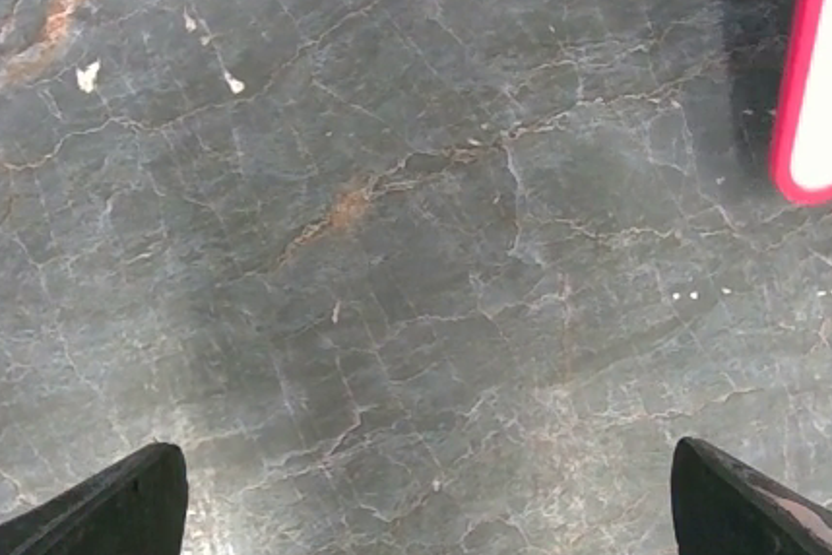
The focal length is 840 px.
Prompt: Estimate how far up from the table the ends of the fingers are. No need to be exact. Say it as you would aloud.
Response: fifteen centimetres

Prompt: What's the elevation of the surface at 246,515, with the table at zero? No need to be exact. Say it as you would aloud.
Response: zero centimetres

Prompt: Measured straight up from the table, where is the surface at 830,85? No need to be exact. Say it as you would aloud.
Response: five centimetres

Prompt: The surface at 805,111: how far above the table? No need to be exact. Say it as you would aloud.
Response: five centimetres

